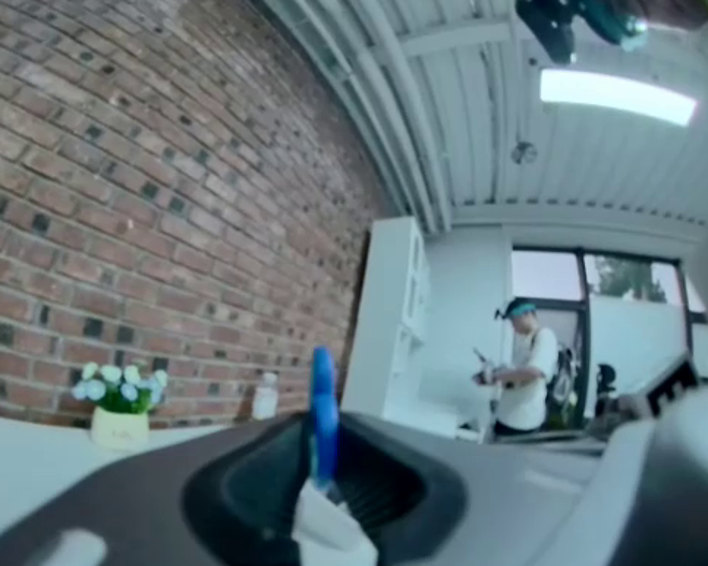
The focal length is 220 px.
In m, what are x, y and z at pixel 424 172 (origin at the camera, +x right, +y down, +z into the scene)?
(0.694, -1.067, 2.047)

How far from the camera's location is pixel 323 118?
1.043 metres

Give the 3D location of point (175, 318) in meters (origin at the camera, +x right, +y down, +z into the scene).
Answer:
(-0.450, 0.084, 0.443)

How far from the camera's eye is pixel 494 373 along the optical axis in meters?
1.276

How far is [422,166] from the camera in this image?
1983mm

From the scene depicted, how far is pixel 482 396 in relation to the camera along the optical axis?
179.9cm

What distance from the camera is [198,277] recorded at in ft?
1.664

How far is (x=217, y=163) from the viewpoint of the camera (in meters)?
0.546

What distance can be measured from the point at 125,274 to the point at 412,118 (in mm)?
2016

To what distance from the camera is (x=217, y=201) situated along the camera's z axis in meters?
0.555

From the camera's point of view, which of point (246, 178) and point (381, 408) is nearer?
point (246, 178)

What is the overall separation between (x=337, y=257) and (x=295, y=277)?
35.2cm

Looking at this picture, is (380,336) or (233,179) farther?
(380,336)

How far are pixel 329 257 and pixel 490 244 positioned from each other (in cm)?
209.7

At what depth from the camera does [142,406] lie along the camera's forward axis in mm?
274

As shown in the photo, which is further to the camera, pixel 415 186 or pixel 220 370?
pixel 415 186

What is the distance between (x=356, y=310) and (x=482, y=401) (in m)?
1.547

